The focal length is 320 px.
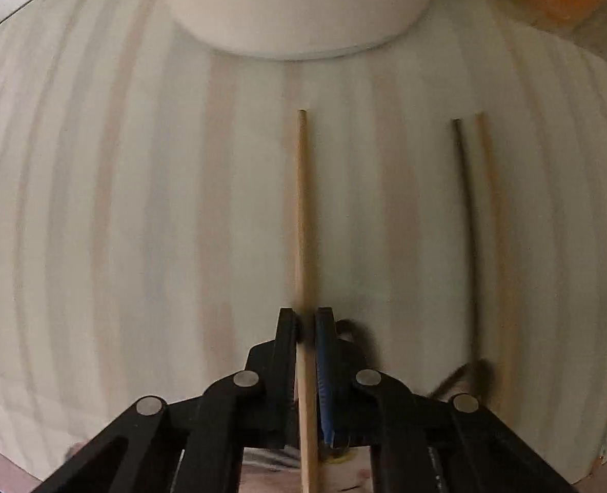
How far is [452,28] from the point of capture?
126 mm

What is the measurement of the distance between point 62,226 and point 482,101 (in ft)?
0.706

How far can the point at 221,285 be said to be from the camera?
0.120 meters

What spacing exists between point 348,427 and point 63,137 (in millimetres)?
183

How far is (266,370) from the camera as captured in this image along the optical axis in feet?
0.278

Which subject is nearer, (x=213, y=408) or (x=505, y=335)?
(x=213, y=408)

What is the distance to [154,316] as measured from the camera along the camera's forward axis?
11.9 cm

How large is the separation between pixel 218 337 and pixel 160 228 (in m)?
0.051

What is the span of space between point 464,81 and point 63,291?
0.728ft

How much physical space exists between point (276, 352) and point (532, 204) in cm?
12.9

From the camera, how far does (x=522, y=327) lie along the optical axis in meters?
0.114

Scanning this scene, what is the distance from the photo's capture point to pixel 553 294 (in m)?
0.114

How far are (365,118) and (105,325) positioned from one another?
5.80 inches

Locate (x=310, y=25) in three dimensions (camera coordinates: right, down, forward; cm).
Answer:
(0.3, -9.1, 10.7)

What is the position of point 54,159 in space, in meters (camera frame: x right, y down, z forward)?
(-0.134, -0.045, 0.125)

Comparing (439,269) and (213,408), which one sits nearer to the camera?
(213,408)

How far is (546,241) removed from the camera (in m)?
0.116

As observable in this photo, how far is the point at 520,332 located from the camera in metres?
0.114

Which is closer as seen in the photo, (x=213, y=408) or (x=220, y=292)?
(x=213, y=408)

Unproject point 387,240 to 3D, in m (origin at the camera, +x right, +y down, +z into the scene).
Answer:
(0.033, -0.002, 0.120)

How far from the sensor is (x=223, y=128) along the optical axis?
12.5 cm
